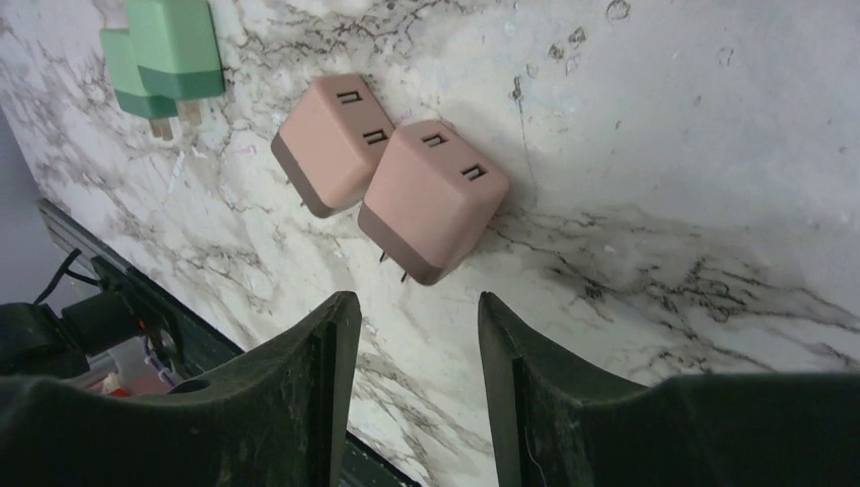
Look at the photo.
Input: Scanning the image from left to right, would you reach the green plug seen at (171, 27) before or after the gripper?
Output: before
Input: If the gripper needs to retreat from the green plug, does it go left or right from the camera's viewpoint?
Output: right
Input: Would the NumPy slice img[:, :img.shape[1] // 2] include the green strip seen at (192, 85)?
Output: yes
